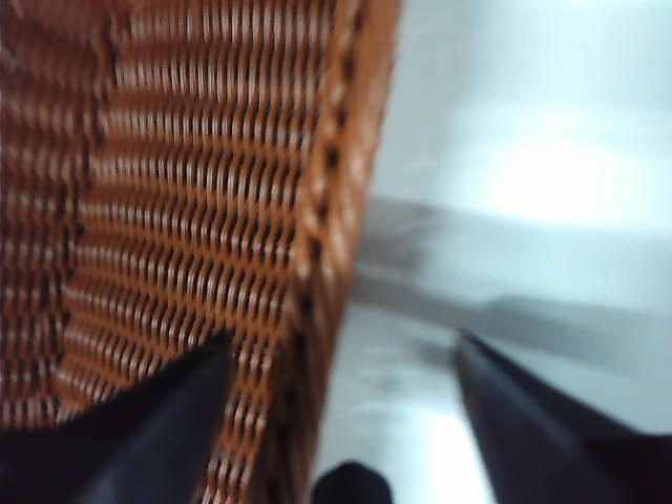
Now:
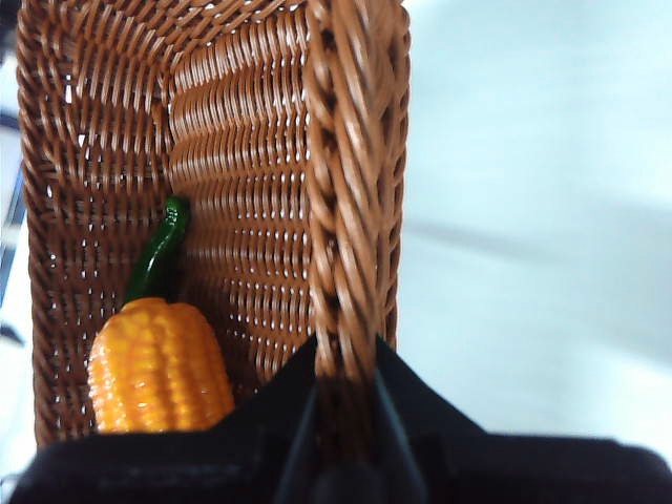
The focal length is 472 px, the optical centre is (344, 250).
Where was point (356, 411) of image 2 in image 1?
moved
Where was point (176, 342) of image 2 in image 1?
out of view
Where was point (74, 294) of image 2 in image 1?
out of view
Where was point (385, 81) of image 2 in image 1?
moved
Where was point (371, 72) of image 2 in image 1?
moved
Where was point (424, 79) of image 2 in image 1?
out of view
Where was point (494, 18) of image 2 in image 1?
out of view
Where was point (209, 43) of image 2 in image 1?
out of view
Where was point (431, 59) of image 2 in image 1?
out of view
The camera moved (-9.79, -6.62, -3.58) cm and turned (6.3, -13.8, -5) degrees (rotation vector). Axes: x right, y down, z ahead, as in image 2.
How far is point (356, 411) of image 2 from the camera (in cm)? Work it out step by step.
In image 1: it moved, so can't triangulate
Estimated depth ≈ 10.4 cm
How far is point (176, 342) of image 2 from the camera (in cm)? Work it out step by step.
In image 1: out of view, so can't triangulate
Estimated depth ≈ 18.9 cm
